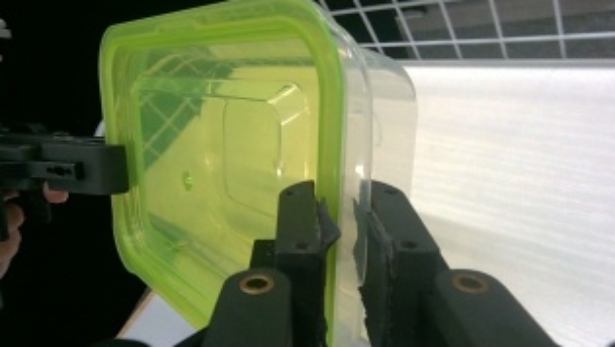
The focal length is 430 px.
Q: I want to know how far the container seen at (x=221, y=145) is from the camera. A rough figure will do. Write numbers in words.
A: Nineteen centimetres
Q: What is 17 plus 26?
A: 43
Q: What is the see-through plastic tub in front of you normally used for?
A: Storing food
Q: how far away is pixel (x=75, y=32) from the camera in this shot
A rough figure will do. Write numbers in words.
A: One hundred centimetres
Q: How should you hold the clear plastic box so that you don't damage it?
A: Grip its edge firmly but gently, so the thin plastic doesn't bend or crack.
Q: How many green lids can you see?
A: Just one
